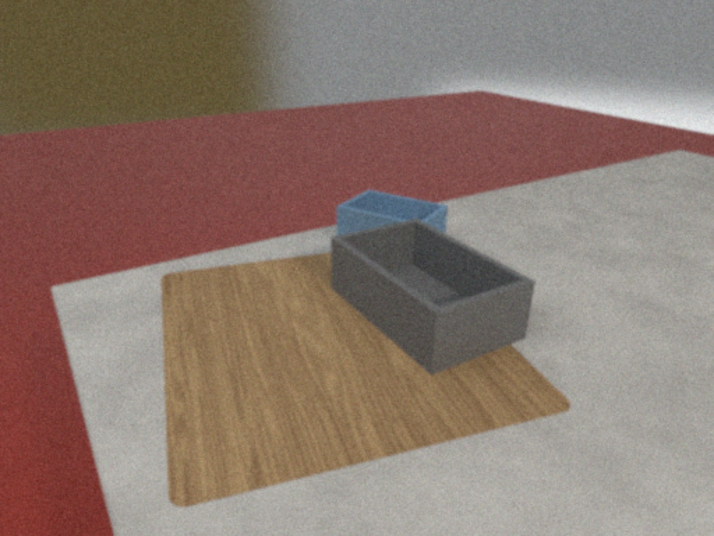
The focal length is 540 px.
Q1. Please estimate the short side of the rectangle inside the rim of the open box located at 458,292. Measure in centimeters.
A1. 8 cm

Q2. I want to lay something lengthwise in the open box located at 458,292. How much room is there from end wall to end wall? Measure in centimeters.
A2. 14 cm

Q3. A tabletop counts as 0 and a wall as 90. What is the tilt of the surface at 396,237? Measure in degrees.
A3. 90 degrees

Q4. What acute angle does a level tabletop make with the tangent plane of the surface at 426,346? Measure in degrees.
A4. 90 degrees

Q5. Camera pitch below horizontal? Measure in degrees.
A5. 26 degrees

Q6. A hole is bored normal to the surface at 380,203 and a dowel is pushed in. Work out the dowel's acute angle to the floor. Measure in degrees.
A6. 0 degrees

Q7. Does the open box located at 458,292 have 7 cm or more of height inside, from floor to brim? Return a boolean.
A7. false

